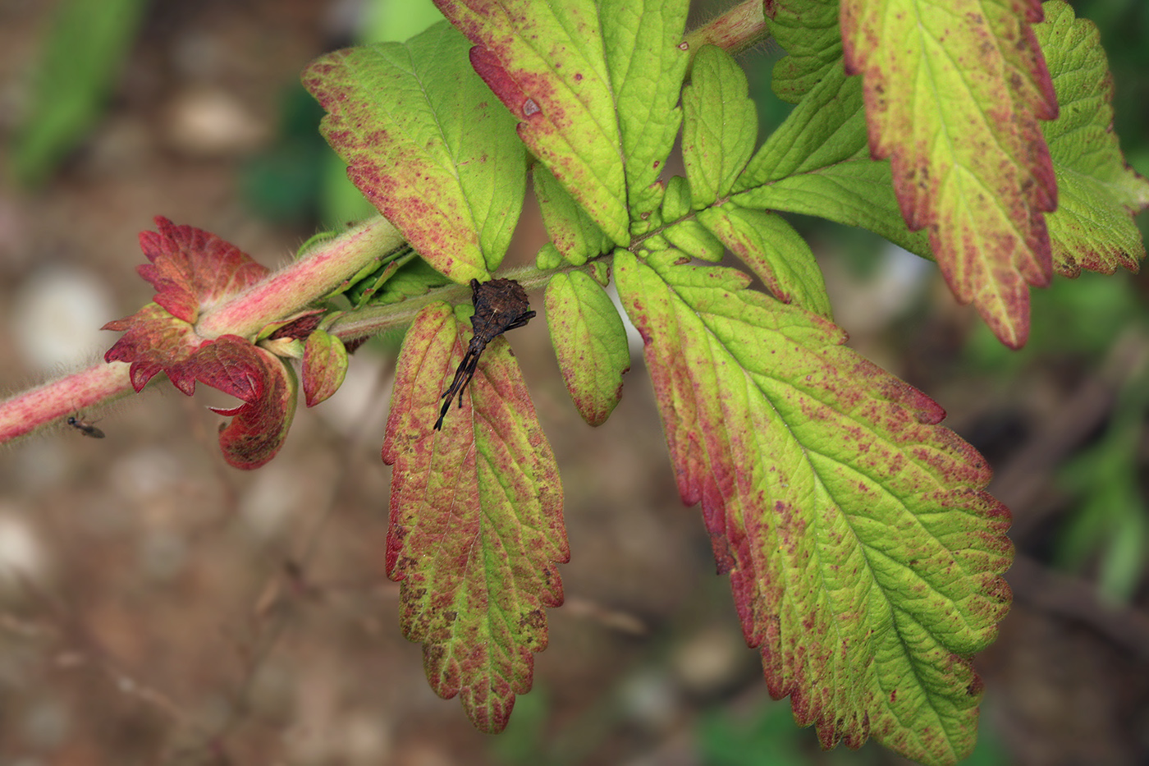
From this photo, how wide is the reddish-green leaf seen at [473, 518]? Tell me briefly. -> 0.014 metres wide.
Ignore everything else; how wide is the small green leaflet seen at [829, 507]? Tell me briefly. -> Maybe 0.021 metres.
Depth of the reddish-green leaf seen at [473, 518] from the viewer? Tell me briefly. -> Looks like 0.102 metres.
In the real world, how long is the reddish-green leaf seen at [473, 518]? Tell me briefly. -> I'd guess 0.034 metres.
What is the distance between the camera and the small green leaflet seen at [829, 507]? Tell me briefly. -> About 0.102 metres from the camera.
